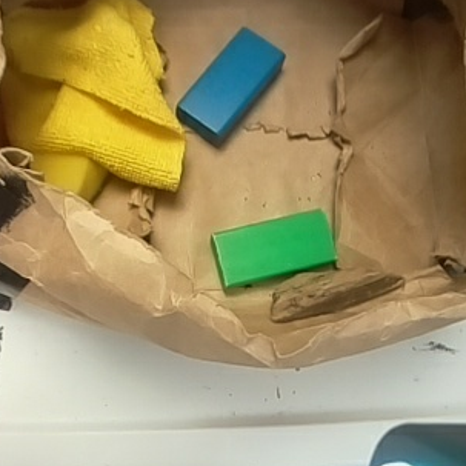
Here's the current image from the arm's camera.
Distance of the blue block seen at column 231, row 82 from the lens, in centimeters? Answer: 27
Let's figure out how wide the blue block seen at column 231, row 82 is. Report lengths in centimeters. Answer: 3
